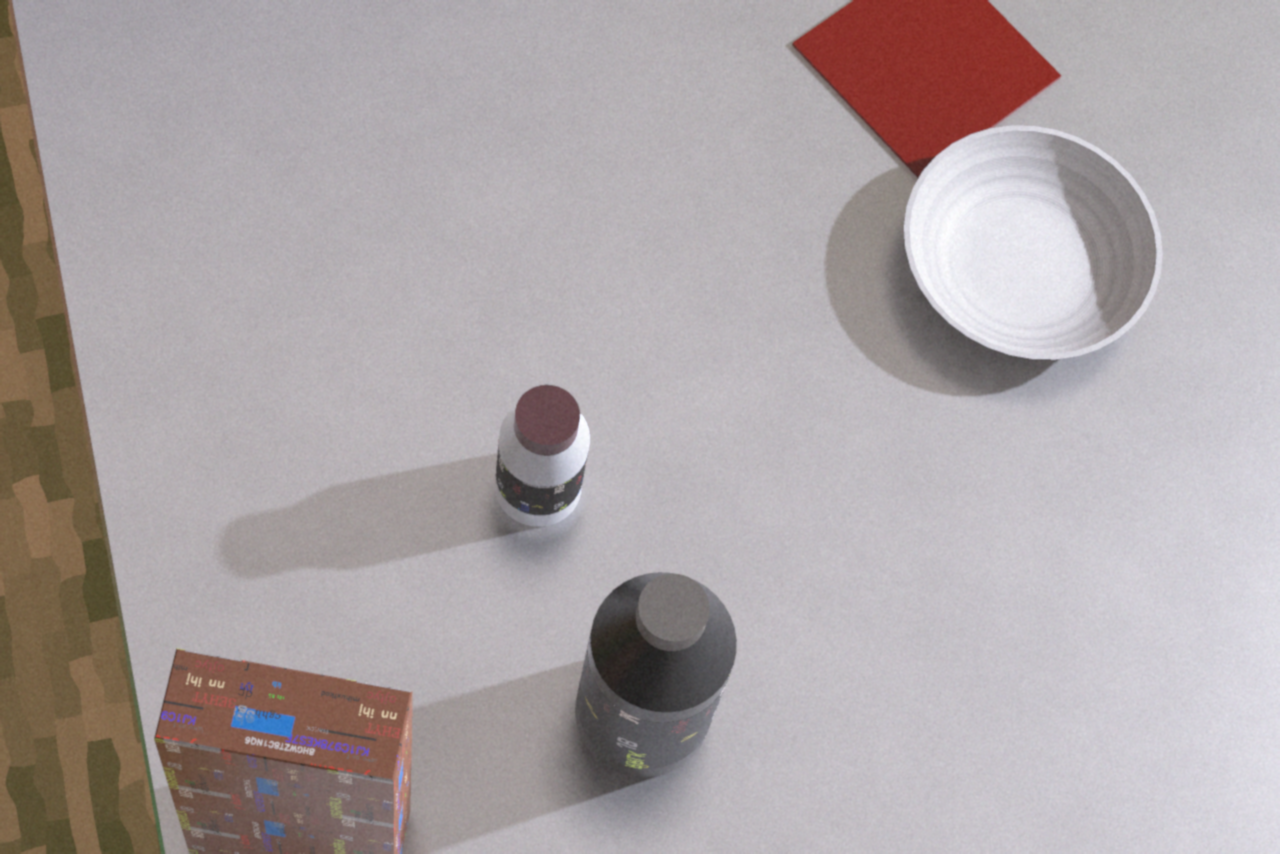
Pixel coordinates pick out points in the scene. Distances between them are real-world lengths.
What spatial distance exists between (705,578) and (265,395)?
23.3 centimetres

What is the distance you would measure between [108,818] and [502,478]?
30.24 inches

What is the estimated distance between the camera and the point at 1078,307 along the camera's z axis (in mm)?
1321

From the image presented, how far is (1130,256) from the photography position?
132.3 centimetres

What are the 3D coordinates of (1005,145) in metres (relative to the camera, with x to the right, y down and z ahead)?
(0.188, -0.145, 1.335)

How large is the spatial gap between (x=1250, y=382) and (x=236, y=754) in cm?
58.1

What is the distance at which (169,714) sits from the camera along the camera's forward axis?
1.010 meters

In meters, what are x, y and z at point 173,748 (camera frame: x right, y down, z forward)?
(-0.183, 0.126, 1.015)

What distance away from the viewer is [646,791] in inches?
47.52

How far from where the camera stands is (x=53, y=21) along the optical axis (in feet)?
4.395

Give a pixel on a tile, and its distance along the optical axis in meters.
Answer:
(926, 70), 1.370 meters

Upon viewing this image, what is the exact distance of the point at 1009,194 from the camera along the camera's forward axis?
1342 mm

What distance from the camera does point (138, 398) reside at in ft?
4.140

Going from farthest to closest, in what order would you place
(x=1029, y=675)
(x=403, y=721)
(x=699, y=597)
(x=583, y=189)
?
(x=583, y=189)
(x=1029, y=675)
(x=699, y=597)
(x=403, y=721)

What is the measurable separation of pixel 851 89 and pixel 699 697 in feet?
1.291

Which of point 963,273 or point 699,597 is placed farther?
point 963,273

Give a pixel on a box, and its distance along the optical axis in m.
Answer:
[284,759], 1.007 m

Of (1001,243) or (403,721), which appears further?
(1001,243)

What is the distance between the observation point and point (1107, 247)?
1.332 metres
